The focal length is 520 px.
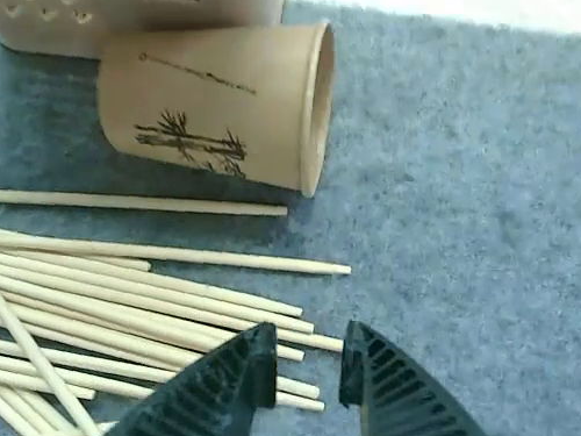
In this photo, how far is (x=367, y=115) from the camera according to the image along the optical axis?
26.5cm

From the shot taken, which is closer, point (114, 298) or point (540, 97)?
point (114, 298)

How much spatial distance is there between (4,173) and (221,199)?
0.342ft

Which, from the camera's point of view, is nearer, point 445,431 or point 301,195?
point 445,431

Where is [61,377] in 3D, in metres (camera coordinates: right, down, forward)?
(-0.099, 0.069, 0.229)

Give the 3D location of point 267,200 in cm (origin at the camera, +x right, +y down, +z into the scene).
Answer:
(-1.1, -0.8, 25.6)

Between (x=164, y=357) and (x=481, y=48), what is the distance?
21.9 cm

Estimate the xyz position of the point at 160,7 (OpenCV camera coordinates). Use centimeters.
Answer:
(-5.3, -8.7, 22.2)

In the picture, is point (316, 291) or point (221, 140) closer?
point (221, 140)

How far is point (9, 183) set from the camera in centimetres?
25.7

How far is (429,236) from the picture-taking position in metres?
0.252

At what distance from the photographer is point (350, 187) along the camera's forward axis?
0.257m

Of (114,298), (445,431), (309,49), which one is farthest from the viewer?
(114,298)

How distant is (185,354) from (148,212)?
70 mm

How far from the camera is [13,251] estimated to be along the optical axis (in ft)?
0.800

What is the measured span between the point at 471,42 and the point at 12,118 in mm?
234

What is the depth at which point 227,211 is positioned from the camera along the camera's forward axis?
0.250m

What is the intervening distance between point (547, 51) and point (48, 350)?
0.283 meters

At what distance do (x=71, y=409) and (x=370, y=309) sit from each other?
13.7 centimetres

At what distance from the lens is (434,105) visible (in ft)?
0.874

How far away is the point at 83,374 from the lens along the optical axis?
0.230 metres

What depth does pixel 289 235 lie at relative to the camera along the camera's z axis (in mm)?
252

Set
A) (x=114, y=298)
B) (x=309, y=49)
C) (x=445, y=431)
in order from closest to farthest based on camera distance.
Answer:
(x=445, y=431) < (x=309, y=49) < (x=114, y=298)
